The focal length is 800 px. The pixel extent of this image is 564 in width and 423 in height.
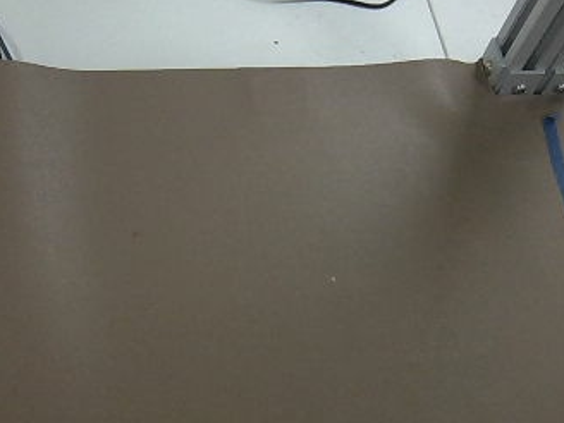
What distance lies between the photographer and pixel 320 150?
50.1cm

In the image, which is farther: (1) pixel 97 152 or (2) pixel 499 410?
(1) pixel 97 152

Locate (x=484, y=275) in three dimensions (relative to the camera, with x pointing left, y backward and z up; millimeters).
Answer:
(-122, -474, -39)

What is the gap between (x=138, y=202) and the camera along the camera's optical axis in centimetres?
46.2

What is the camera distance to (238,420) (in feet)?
1.335

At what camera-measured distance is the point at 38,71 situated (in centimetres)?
49.4

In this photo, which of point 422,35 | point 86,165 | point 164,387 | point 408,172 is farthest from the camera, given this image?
point 422,35

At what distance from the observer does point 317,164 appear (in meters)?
0.495

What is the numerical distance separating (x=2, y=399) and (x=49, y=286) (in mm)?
64

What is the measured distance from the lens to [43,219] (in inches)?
17.61

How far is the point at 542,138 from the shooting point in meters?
0.534

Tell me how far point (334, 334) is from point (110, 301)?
0.122 m

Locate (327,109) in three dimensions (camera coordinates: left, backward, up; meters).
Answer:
(-0.030, -0.518, 0.066)

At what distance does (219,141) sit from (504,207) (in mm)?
184

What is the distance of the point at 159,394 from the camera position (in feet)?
1.337

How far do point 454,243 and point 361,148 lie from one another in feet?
0.276

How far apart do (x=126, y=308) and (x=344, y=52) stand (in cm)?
34.9

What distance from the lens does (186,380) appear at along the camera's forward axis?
413 mm

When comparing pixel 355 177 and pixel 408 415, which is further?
pixel 355 177

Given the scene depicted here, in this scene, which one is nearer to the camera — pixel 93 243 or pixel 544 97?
pixel 93 243

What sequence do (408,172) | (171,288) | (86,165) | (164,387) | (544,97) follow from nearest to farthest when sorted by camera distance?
(164,387) < (171,288) < (86,165) < (408,172) < (544,97)

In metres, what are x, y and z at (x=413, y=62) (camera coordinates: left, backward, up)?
(-0.089, -0.544, 0.101)

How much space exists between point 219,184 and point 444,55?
0.317m
